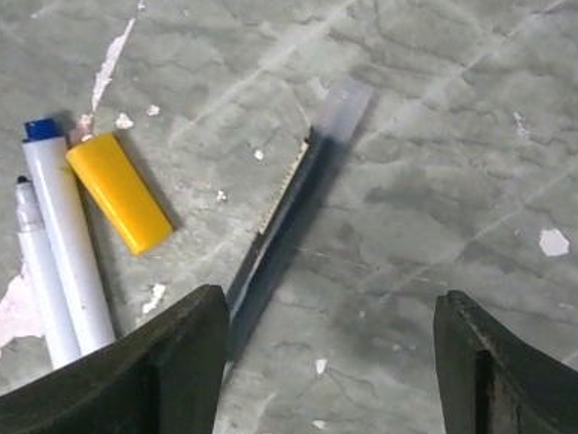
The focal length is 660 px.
The camera depth at point (549, 185) is 0.153 metres.
Measured point to point, the dark pen seen at (292, 220) and the yellow-orange cap seen at (120, 191) are 0.043 metres apart.
From the viewpoint of this photo, the yellow-orange cap seen at (120, 191) is 0.168 metres away.
Seen from the camera, point (255, 281) lies at a depth of 0.174 metres.
The distance between the lens and the dark pen seen at (292, 220) is 0.168 metres.
